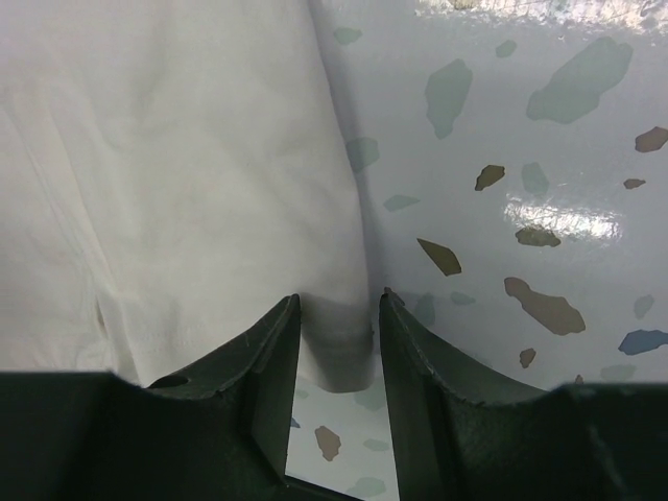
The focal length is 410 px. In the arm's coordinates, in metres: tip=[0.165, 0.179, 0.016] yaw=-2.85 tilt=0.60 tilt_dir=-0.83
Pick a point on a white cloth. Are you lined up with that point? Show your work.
White cloth: pixel (180, 190)
Spot straight below the gripper: (341, 301)
Error right in the picture ≈ -0.066 m
Error up in the picture ≈ 0.038 m
Picture right, in the arm's axes = (cos(yaw), sin(yaw)) = (cos(-2.85), sin(-2.85)) = (-0.958, -0.287)
Picture up, in the arm's axes = (-sin(yaw), cos(yaw)) = (0.287, -0.958)
Move = error right × picture right + error up × picture up = -0.066 × (-0.958, -0.287) + 0.038 × (0.287, -0.958) = (0.074, -0.017) m
New position = tip + move = (0.165, 0.179) + (0.074, -0.017) = (0.239, 0.162) m
Length of the move = √(0.074² + (-0.017)²) = 0.076 m
Lined up (within 0.02 m)? 0.076 ≥ 0.02, so no
